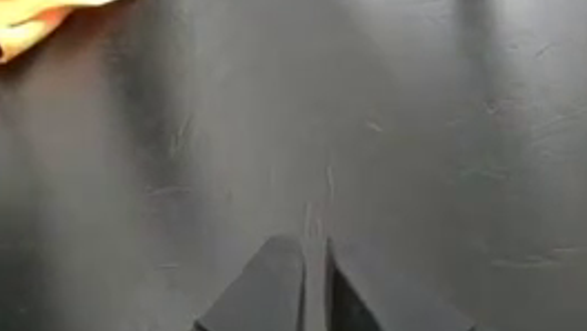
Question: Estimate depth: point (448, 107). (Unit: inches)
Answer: 13.8 inches

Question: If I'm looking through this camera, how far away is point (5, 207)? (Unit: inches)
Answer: 13.6 inches

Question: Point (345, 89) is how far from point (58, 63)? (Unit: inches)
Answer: 8.0 inches

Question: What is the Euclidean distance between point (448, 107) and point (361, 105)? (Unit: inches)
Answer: 1.7 inches

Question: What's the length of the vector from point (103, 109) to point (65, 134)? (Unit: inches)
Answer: 1.1 inches

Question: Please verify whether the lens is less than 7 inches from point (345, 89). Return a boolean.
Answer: false

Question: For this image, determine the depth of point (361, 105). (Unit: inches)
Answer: 14.4 inches

